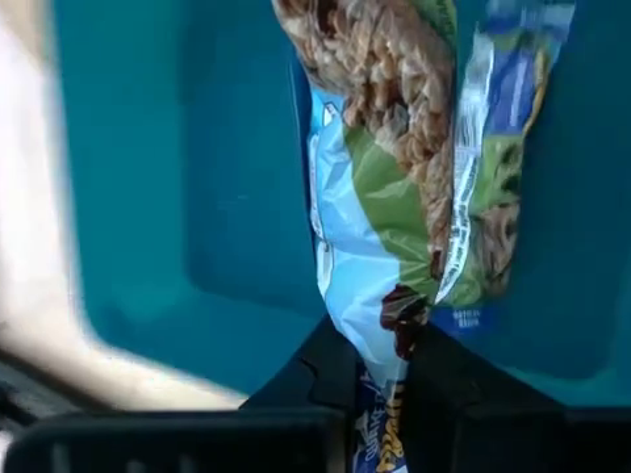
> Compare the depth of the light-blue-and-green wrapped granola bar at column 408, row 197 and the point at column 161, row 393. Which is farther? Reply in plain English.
Of the light-blue-and-green wrapped granola bar at column 408, row 197 and the point at column 161, row 393, the one with the larger depth is the point at column 161, row 393.
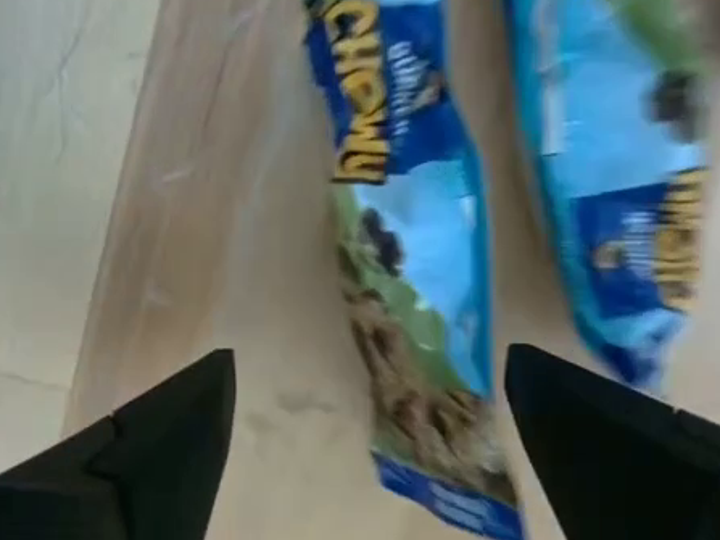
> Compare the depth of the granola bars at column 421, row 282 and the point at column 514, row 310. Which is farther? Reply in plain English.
Of the granola bars at column 421, row 282 and the point at column 514, row 310, the one with the larger depth is the point at column 514, row 310.
